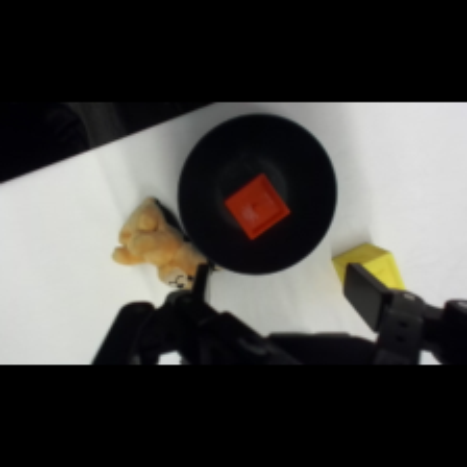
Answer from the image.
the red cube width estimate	61 millimetres
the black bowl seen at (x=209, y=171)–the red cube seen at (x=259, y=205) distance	77 millimetres
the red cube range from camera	328 millimetres
